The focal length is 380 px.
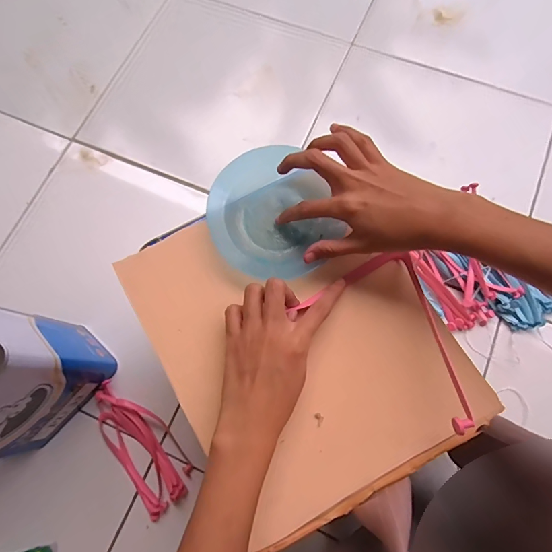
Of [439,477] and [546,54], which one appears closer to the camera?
[439,477]

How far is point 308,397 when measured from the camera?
1.085ft

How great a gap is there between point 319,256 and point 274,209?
7.4 cm

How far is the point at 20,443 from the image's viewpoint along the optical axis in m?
0.48

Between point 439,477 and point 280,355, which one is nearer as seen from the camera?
point 280,355

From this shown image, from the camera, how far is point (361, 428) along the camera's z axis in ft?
1.05

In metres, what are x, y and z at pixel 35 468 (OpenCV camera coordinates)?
(-0.342, 0.274, 0.538)

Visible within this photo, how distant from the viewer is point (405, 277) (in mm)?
351

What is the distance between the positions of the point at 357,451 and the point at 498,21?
2.903ft

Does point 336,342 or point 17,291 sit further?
point 17,291

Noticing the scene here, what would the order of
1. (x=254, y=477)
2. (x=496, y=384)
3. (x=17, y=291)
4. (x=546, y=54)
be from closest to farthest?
1. (x=254, y=477)
2. (x=496, y=384)
3. (x=17, y=291)
4. (x=546, y=54)

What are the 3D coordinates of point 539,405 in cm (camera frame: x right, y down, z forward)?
(37.1, 18.3, 53.4)

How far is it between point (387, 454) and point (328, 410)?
5.8 centimetres

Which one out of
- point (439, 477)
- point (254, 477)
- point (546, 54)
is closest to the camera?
point (254, 477)

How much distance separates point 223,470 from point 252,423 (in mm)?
36

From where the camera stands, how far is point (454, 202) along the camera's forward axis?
0.921ft

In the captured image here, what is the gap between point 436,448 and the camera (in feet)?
1.01

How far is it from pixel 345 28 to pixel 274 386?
1114 millimetres

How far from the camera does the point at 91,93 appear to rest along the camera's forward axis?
0.71 m

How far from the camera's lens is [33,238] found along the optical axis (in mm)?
664

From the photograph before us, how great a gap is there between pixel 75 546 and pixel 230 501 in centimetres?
41.3

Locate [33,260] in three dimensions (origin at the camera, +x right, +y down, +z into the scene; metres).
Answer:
(-0.424, -0.028, 0.665)

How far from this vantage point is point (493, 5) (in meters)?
0.76
